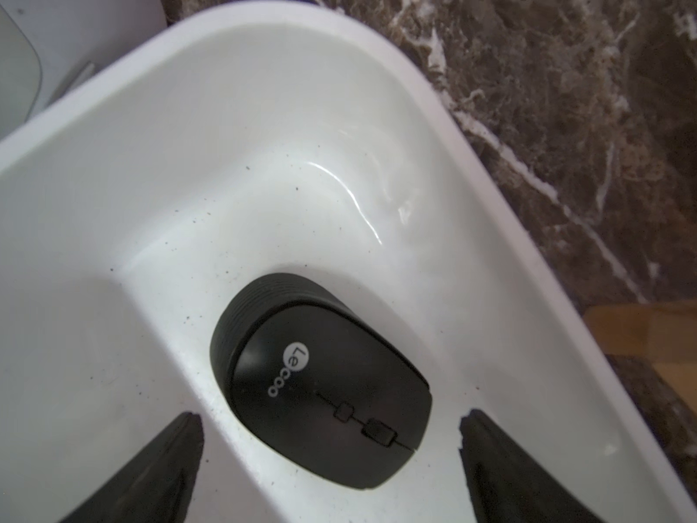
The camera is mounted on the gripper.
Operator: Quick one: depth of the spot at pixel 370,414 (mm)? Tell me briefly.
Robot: Relative to the camera, the spot at pixel 370,414 sits at a depth of 117 millimeters.
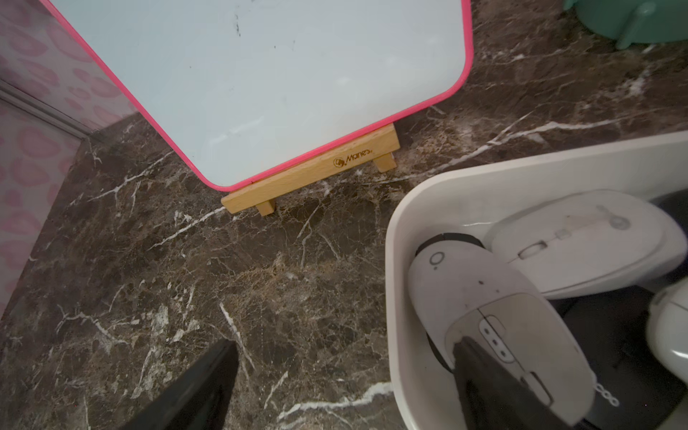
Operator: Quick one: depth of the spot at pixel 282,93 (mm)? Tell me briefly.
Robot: Relative to the camera, the spot at pixel 282,93 sits at a depth of 210 millimeters.
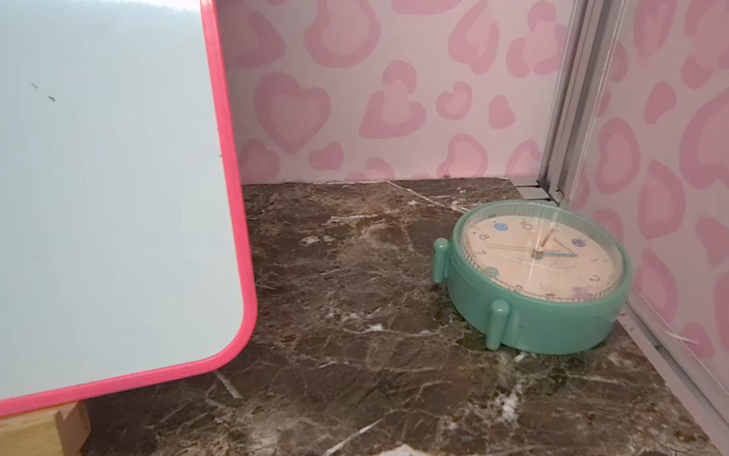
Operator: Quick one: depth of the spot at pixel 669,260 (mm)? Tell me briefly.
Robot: Relative to the camera, the spot at pixel 669,260 sits at a depth of 370 millimeters.
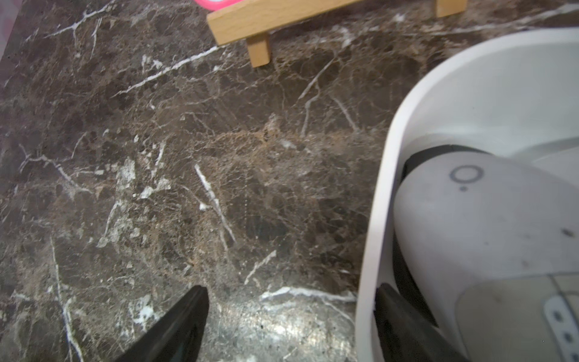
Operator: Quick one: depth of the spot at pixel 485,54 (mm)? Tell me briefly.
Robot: Relative to the camera, the spot at pixel 485,54 sits at a depth of 87 millimeters.
